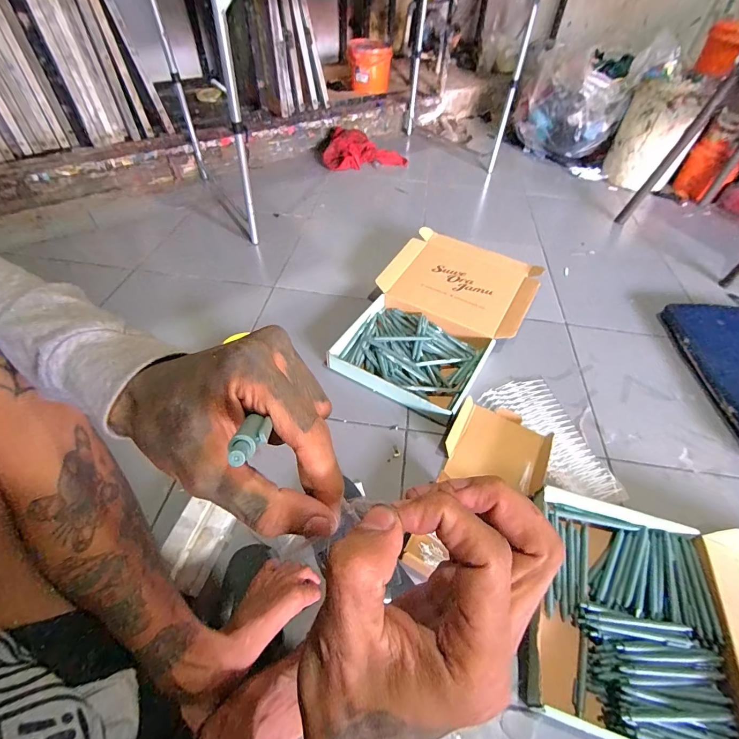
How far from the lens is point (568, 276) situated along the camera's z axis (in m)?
1.10

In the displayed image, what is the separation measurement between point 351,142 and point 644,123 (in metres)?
1.07

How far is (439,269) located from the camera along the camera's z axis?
38.98 inches

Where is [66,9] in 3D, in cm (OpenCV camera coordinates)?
(-88.8, -105.4, 110.2)

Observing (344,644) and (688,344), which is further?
(688,344)

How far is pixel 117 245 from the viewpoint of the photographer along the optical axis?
1.20m

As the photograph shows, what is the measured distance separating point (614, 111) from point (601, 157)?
6.59 inches

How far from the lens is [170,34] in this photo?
173.1 cm

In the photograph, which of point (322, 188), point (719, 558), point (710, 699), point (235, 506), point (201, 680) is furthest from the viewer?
point (322, 188)

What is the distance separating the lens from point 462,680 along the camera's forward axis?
130 mm

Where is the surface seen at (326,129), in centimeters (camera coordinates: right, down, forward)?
(-17.8, -100.9, 156.4)

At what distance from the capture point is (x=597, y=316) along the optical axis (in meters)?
0.98

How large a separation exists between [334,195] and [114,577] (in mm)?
1382

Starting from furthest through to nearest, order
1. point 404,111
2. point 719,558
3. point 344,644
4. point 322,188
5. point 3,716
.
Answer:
point 404,111, point 322,188, point 719,558, point 3,716, point 344,644

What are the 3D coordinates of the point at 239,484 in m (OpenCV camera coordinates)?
(-0.057, 0.051, 0.164)

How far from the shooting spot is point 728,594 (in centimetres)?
54.7

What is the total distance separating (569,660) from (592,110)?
1715 mm

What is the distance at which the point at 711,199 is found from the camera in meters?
1.38

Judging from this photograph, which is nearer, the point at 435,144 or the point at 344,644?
the point at 344,644

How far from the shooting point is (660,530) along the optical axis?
60.5cm

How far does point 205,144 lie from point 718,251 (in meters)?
1.78

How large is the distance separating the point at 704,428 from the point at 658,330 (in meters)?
0.30

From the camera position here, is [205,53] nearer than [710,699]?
No
